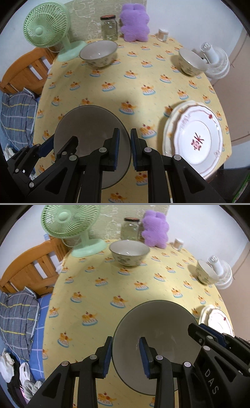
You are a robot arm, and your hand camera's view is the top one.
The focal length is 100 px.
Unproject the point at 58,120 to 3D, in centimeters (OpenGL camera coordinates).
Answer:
(-19.5, -3.9, -23.3)

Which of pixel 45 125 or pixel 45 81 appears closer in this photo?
pixel 45 125

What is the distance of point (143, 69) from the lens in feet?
1.002

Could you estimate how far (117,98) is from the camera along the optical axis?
0.260m

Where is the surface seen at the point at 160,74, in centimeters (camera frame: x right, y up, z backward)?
(12.4, 11.1, -29.8)

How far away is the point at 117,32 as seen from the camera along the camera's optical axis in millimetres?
370

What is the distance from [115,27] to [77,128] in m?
0.453

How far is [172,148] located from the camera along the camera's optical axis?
158mm

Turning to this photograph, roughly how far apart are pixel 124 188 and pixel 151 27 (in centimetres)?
71.6

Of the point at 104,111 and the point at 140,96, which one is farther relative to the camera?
the point at 140,96

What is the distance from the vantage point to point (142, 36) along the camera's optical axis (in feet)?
1.188

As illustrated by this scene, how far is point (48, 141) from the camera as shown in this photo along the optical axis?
109 mm

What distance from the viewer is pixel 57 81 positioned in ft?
0.968

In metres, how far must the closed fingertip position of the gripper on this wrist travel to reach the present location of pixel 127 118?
0.107

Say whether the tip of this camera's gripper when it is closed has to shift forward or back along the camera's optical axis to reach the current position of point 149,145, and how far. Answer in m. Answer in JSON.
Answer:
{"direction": "forward", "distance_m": 0.077}

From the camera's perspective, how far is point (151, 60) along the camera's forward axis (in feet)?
1.078

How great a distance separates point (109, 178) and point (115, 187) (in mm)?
118

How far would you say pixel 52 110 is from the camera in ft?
0.806

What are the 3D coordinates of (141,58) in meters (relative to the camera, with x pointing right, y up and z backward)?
(0.068, 0.189, -0.334)

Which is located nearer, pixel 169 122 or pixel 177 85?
pixel 169 122

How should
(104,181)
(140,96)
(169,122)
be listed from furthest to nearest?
(140,96) → (169,122) → (104,181)

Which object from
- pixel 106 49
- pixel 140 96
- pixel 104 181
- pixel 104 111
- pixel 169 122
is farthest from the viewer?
pixel 106 49

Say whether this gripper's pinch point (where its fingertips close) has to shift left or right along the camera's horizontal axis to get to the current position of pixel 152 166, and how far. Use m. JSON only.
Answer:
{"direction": "right", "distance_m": 0.019}

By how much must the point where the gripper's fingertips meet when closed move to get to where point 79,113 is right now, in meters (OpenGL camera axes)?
(-0.073, 0.027, -0.014)

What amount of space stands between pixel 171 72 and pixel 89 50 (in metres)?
0.302

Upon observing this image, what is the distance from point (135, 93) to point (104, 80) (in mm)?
105

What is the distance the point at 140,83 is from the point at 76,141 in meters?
0.231
